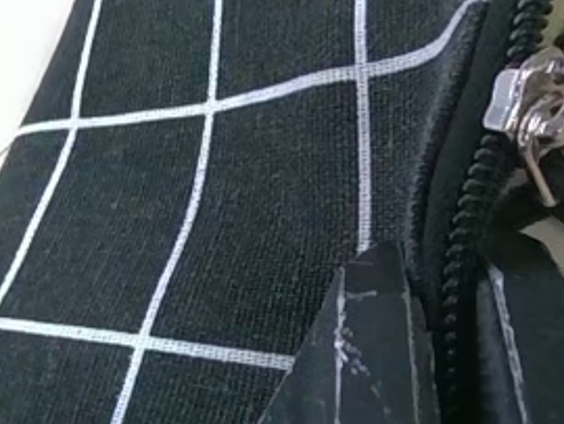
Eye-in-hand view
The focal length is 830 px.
How far does the camera sit from the pouch located at x=237, y=134?
Options: 0.136 metres | 0.033 metres | 0.067 metres | 0.275 metres
-> 0.136 metres
How far does the camera sit from point x=168, y=53?
Options: 0.278 metres | 0.055 metres | 0.162 metres | 0.094 metres
-> 0.162 metres
How far does the camera sit from point x=168, y=101?
Options: 0.110 metres | 0.155 metres | 0.078 metres | 0.219 metres
-> 0.155 metres
How far does the camera sit from point x=389, y=9?
Options: 0.116 metres | 0.248 metres
-> 0.116 metres
